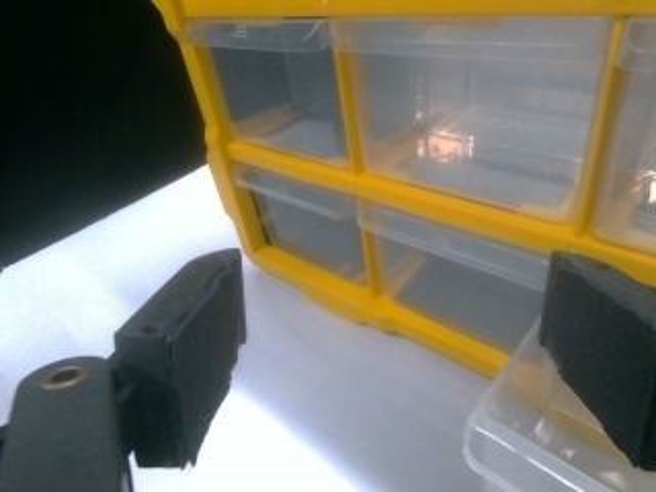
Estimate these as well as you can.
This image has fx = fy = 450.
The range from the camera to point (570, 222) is seven inches.
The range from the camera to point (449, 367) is eleven inches.
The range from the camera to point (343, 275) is thirteen inches.
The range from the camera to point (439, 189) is nine inches.
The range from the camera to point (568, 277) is four inches.
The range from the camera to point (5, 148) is seventeen inches.
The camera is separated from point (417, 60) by eight inches.
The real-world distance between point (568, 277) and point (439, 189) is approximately five inches.
